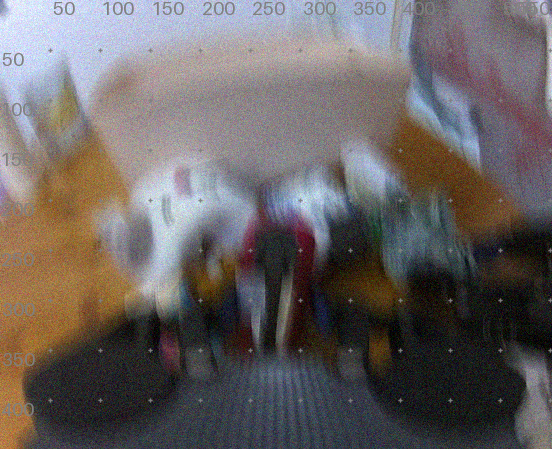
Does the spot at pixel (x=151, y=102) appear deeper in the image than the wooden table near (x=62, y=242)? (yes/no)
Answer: No.
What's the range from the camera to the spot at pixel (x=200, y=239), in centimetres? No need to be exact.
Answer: Around 15 centimeters.
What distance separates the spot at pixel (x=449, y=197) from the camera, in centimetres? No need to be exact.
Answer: Approximately 24 centimeters.
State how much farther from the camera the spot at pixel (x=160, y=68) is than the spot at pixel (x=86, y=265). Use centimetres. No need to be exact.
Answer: Roughly 7 centimeters.
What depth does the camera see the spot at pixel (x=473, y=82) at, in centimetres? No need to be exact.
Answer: Somewhere near 47 centimeters.
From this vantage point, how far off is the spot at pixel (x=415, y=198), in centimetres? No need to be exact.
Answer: About 18 centimeters.
